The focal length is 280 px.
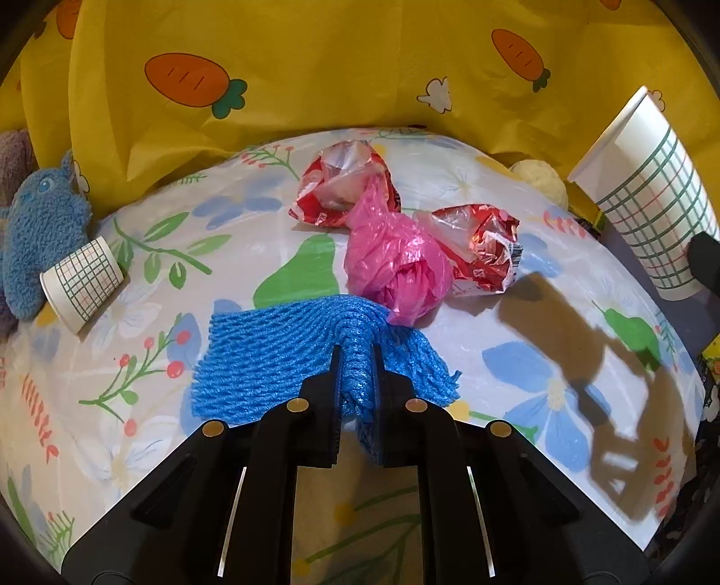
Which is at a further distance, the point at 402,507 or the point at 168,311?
the point at 168,311

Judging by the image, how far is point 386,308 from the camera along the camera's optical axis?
13.8 centimetres

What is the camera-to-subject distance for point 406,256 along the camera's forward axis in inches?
5.32

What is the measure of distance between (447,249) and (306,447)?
5.36 inches

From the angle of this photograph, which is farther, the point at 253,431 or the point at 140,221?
the point at 140,221

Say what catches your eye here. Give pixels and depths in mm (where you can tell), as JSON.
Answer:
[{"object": "blue plush toy", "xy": [40, 234]}, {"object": "crumpled pink plastic bag", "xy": [396, 266], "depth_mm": 135}, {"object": "blue foam net", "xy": [288, 355]}, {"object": "flowered tabletop", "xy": [134, 450]}]

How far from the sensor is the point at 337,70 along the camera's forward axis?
269 millimetres

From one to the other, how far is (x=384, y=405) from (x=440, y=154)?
31.9 cm

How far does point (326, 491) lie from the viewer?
0.10 m

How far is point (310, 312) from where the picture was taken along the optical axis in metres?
0.15

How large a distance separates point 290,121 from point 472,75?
0.31 m

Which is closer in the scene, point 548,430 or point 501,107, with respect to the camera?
point 548,430

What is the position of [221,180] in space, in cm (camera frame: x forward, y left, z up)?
(29.1, 16.6, 13.1)

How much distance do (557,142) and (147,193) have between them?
77.7 centimetres

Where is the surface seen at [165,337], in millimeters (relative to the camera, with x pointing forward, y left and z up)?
(156, 134, -36)

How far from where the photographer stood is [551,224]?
0.773 feet

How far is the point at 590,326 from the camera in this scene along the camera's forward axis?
0.502 feet

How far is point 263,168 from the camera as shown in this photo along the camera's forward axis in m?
0.30
